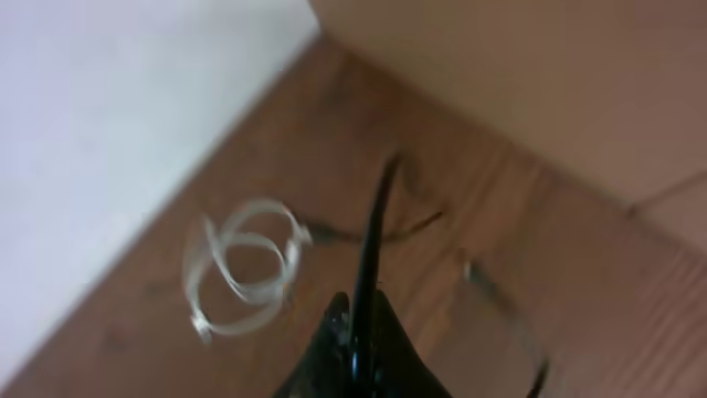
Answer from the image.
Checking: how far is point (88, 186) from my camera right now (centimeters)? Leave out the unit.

38.2

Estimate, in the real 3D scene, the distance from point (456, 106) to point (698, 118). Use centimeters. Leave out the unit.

19.9

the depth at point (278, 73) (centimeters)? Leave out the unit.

44.9

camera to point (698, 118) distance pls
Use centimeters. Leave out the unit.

21.2

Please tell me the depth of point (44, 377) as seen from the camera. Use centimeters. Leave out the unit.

41.9

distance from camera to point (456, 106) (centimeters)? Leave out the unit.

38.0

